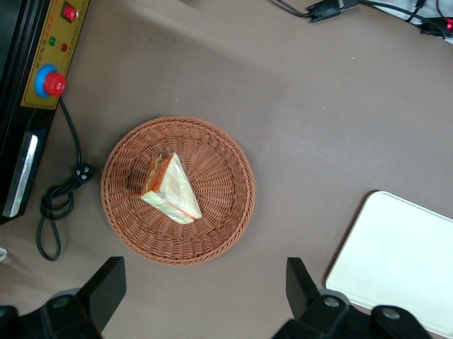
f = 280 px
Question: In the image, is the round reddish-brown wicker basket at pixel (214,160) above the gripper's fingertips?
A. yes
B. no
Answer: A. yes

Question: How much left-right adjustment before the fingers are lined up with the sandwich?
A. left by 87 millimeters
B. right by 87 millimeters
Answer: A. left by 87 millimeters

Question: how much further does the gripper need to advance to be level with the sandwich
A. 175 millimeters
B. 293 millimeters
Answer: B. 293 millimeters

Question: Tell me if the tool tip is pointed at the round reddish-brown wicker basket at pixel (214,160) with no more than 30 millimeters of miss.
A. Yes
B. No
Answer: A. Yes

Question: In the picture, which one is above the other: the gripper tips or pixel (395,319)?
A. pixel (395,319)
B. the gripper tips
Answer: B. the gripper tips

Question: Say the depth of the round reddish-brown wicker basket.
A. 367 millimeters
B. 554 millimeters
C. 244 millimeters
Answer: B. 554 millimeters

